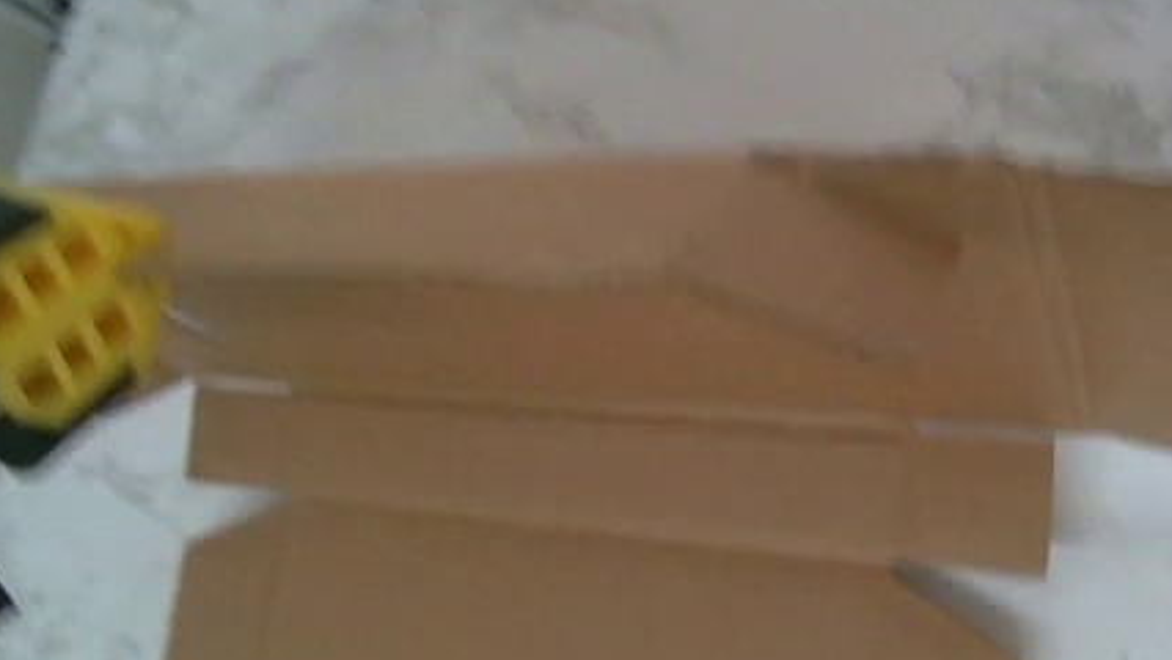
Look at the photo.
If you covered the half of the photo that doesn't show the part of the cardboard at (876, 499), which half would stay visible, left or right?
right

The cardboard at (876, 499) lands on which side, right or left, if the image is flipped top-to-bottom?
right

